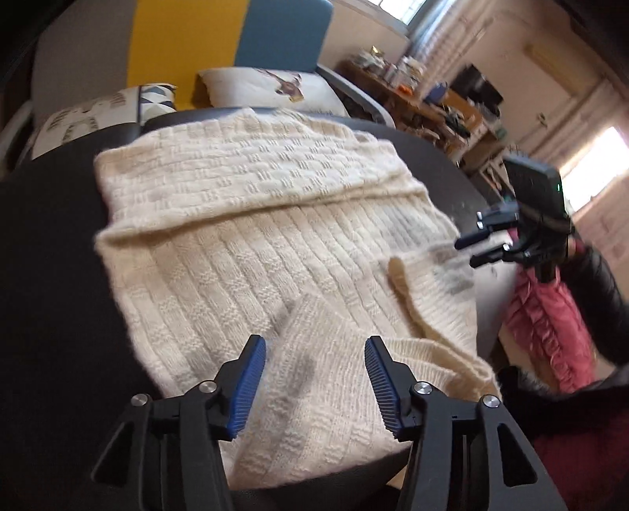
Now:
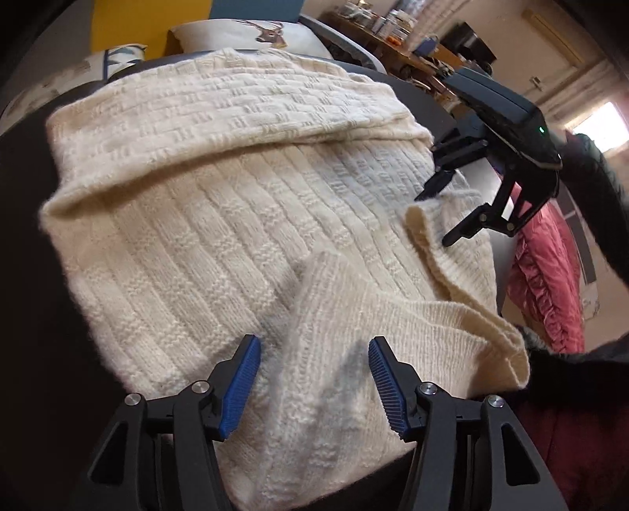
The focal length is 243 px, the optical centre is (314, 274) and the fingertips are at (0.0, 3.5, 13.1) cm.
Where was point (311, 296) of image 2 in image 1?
[294, 325]
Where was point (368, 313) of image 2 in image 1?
[341, 342]
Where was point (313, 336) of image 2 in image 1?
[292, 352]
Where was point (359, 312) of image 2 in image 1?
[332, 340]
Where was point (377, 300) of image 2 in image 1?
[351, 333]
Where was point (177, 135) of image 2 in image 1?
[204, 196]
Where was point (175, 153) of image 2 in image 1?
[203, 211]
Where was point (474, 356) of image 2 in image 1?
[443, 386]
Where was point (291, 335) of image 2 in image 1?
[277, 351]
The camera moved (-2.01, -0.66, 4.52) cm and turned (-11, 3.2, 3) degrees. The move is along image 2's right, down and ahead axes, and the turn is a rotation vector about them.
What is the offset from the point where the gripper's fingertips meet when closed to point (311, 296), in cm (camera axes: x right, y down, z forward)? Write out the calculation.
Same point in image 1: (294, 325)
Lens distortion: small
With the camera's turn undone = (294, 325) rotated by (11, -3.2, -3) degrees = (282, 279)
Disparity in x = 282 - 311 = -29 px
Pixels from centre = 282 - 314 = -32 px
Depth = (focal length * move right - pixels from centre * move ahead) / disparity = (243 * (-2.01) - (-32) * 4.52) / (-29) = (-488.43 - (-144.64)) / (-29) = -343.79 / (-29) = 11.9 cm
Right of the camera = (x - centre x) * depth / focal length = (311 - 314) * 11.9 / 243 = -0.1 cm
Down from the camera = (y - centre y) * depth / focal length = (296 - 274) * 11.9 / 243 = 1.1 cm
From the fingertips = (right, down, depth) - fingertips = (-0.1, 1.1, 11.9) - (0.0, 3.5, 13.1) = (-0.1, -2.4, -1.2) cm
Would closing now pinch that exact spot? no
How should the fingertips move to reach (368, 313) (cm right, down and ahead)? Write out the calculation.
Same point in image 1: (341, 342)
Lens distortion: small
With the camera's turn undone = (341, 342) rotated by (11, -3.2, -3) degrees = (329, 292)
Disparity in x = 329 - 368 = -39 px
Pixels from centre = 329 - 314 = 15 px
Depth = (focal length * move right - pixels from centre * move ahead) / disparity = (243 * (-2.01) - 15 * 4.52) / (-39) = (-488.43 - 67.8) / (-39) = -556.23 / (-39) = 14.3 cm
Right of the camera ~ 3.3 cm
Down from the camera ~ 2.4 cm
From the fingertips = (right, down, depth) - fingertips = (3.3, 2.4, 14.3) - (0.0, 3.5, 13.1) = (3.3, -1.1, 1.2) cm
Would closing now pinch that exact spot? maybe
